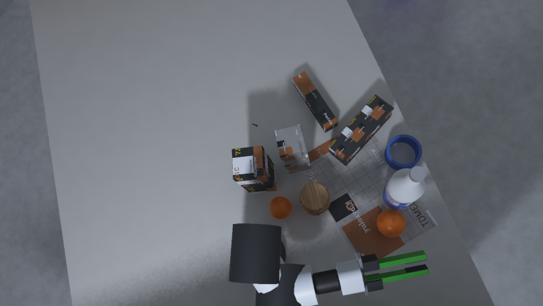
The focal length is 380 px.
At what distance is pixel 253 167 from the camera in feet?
2.975

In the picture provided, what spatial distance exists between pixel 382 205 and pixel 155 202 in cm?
66.5

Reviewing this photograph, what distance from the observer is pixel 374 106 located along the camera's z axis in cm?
103.6

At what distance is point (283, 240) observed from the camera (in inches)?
41.11

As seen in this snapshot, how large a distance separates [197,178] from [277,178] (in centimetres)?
24.5

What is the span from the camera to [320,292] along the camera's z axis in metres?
0.734

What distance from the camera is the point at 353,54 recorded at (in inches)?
45.83

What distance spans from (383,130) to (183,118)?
61.7 cm

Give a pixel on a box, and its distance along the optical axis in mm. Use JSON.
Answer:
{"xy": [293, 149], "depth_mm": 908}

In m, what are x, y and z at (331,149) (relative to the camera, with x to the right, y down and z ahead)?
(0.166, -0.011, 1.030)

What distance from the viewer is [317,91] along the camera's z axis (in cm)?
110.5

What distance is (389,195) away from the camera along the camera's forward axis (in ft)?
2.916

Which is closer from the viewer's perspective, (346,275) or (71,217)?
(346,275)

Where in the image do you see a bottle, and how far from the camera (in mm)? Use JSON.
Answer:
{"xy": [403, 188], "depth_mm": 812}

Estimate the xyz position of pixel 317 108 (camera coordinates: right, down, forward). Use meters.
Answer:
(0.133, -0.129, 1.090)

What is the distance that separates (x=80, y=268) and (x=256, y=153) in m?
0.663

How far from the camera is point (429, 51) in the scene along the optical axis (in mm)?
2084

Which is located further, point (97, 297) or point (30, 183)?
point (30, 183)

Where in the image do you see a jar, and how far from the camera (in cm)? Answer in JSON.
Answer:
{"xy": [314, 198], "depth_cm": 96.4}

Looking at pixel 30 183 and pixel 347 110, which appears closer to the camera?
pixel 347 110
